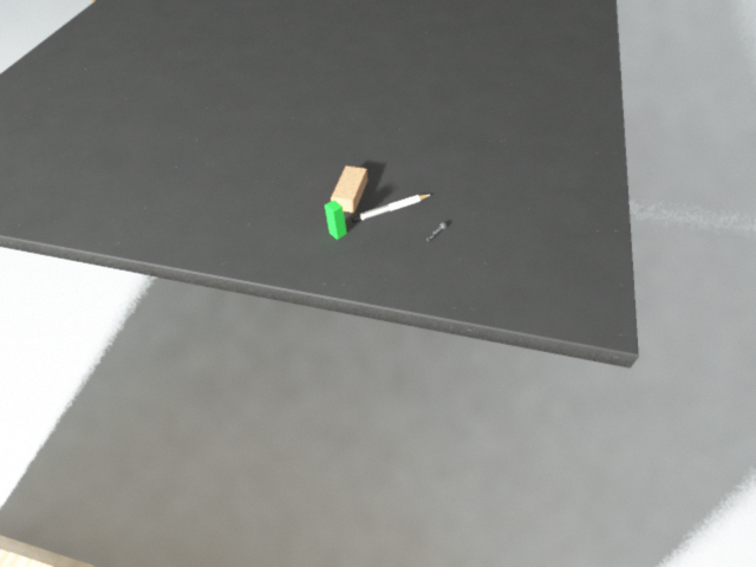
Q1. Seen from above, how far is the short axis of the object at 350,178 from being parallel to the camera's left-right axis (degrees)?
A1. 19

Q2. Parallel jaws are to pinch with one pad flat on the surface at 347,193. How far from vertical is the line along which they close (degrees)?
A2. 1

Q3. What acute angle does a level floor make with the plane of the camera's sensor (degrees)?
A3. 37

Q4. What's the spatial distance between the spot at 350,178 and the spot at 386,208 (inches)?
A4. 3

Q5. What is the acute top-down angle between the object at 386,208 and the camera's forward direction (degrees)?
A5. 71

